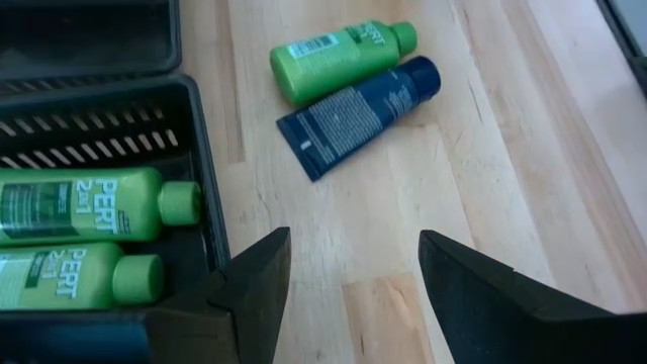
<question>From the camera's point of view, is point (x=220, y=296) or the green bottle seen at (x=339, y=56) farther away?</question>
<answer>green bottle seen at (x=339, y=56)</answer>
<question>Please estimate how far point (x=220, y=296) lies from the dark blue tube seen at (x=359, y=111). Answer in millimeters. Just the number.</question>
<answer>164</answer>
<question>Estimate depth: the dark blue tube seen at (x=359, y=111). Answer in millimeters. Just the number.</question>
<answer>206</answer>
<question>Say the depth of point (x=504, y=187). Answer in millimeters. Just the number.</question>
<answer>221</answer>
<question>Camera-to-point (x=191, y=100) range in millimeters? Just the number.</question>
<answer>150</answer>
